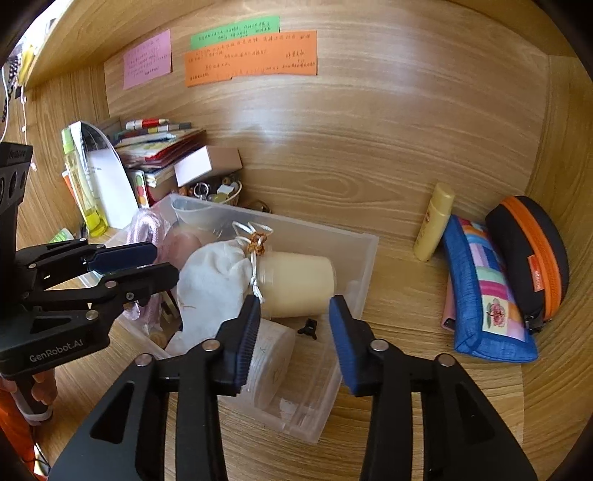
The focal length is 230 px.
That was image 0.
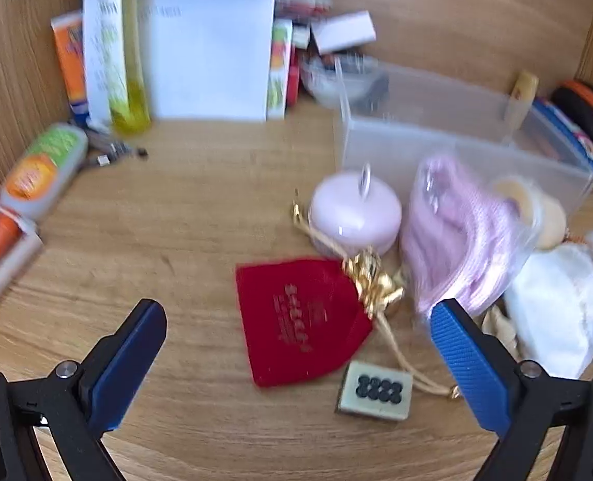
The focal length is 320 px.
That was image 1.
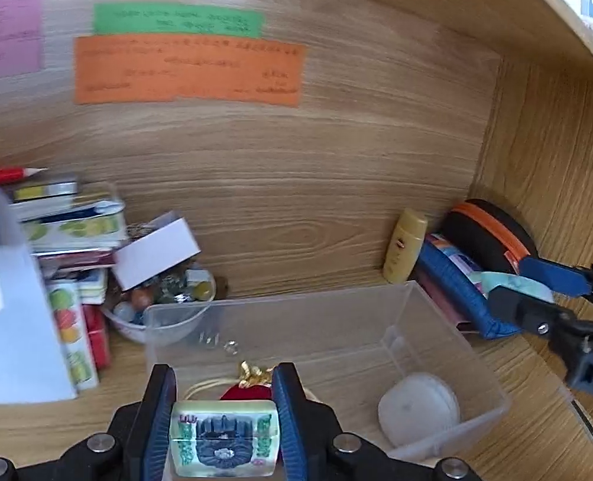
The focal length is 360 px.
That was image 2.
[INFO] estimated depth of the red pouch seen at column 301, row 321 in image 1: 17 centimeters
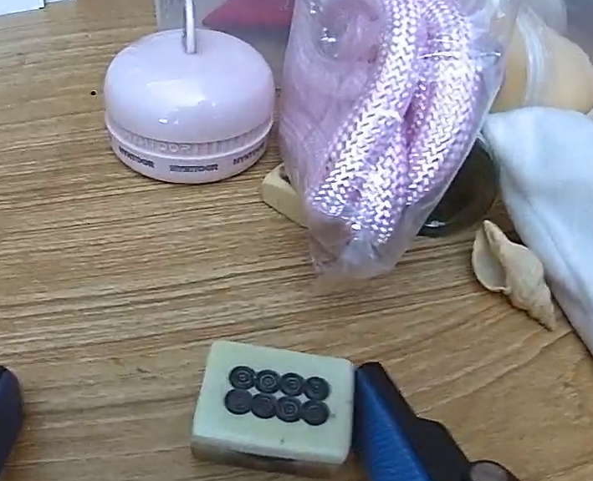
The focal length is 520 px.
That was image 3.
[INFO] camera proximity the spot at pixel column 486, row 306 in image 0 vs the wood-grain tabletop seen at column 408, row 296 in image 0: The spot at pixel column 486, row 306 in image 0
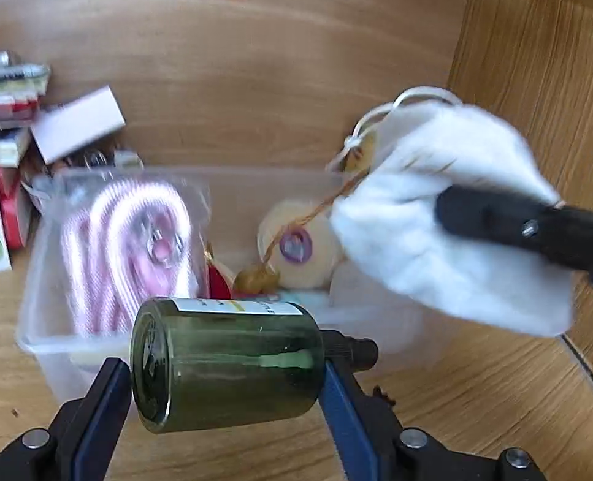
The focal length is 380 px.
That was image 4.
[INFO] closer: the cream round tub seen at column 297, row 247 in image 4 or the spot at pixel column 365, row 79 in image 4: The cream round tub seen at column 297, row 247 in image 4
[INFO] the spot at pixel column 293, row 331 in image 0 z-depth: 15 centimeters
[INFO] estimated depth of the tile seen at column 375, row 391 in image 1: 13 centimeters
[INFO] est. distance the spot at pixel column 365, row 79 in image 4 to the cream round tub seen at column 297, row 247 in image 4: 27 centimeters
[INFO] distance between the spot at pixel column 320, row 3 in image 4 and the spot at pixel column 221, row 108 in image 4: 16 centimeters
